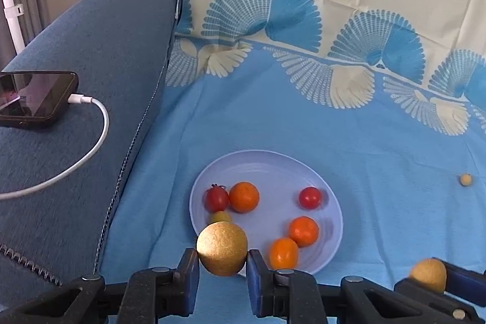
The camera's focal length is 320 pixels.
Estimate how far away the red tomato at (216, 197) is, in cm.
39.1
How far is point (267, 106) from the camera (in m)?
0.54
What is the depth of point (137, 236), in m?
0.36
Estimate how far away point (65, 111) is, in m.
0.27
